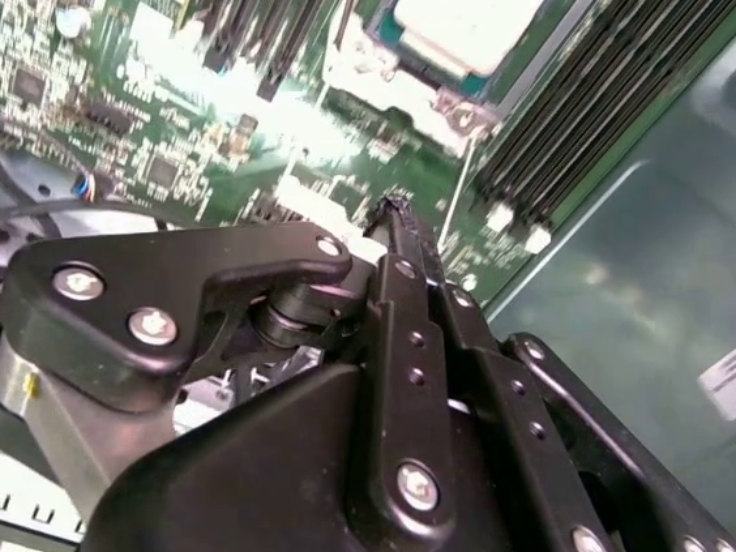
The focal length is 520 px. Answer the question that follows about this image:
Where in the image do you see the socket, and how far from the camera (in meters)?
(448, 105), 0.200 meters

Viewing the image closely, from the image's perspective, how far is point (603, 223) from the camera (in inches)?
8.37

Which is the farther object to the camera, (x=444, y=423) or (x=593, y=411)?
(x=593, y=411)

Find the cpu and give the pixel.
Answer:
[475, 12]

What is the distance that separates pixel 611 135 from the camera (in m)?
0.209

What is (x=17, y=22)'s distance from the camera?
0.189 m

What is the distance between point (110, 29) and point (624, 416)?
22.5 cm

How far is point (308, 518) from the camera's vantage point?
6.2cm

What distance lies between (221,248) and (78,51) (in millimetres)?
151

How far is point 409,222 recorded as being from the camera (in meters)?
0.157

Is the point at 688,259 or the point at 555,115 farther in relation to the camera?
the point at 555,115

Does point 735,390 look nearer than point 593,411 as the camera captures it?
No

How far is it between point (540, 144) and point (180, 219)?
15.6 cm

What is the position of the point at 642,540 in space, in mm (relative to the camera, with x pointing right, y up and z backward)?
(48, -46, -90)

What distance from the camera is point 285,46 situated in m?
0.190

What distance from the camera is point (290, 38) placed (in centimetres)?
18.9

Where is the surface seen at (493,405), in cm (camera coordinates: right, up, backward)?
(2.2, -2.3, -9.2)

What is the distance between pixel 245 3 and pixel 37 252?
5.64 inches

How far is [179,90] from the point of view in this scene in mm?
203
